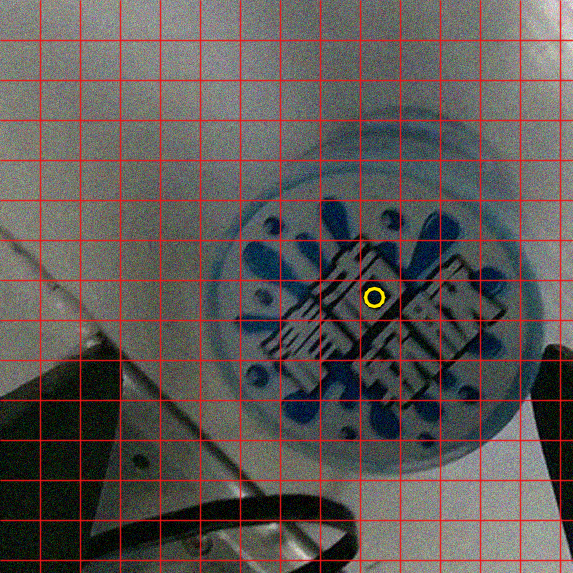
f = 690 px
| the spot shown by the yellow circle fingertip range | 0.03 metres |
